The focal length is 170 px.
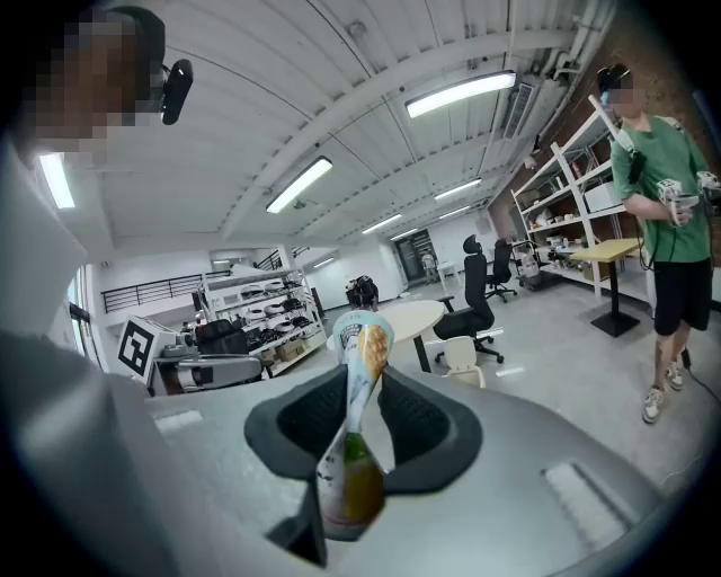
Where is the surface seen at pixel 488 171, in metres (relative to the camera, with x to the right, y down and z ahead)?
(3.192, -2.948, 3.405)

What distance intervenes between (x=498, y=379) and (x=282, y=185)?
3323mm

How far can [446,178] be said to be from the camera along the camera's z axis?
11.390 ft

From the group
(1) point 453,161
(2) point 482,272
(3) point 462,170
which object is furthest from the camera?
(3) point 462,170

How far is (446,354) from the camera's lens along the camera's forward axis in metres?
0.913

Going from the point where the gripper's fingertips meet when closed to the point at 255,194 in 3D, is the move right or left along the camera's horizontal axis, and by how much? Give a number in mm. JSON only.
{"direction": "left", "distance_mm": 1439}

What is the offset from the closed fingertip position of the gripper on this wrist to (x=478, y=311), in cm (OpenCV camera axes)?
(98.4, 18.8, 121.7)

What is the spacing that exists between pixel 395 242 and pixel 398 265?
2.439 ft

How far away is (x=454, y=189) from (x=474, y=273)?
10.099ft

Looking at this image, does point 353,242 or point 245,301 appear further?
point 353,242

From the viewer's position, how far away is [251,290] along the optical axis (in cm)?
244.4

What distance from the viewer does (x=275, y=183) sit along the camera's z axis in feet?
6.559

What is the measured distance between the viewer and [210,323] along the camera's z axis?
1.205 metres

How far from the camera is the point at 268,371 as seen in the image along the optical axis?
1.288 m

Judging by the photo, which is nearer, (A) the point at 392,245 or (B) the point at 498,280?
(B) the point at 498,280

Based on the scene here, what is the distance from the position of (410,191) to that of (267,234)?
3.443 meters

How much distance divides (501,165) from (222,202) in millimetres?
6010

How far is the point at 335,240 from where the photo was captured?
200.40 inches

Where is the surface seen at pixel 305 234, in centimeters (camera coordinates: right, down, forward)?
(-150.7, -122.1, 399.0)

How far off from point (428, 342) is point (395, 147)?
283.9 centimetres

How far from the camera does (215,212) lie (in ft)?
6.350

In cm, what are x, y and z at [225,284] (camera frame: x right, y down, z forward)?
(-224.4, 0.7, 225.6)

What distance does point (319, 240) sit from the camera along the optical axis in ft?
15.327

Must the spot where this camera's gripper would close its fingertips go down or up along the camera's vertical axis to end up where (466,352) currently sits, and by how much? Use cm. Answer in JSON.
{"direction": "down", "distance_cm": 34.2}

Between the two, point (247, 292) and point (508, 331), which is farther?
point (247, 292)

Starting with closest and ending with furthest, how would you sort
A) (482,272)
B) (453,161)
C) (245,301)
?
(482,272), (245,301), (453,161)

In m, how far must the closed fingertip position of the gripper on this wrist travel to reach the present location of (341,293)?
5.586
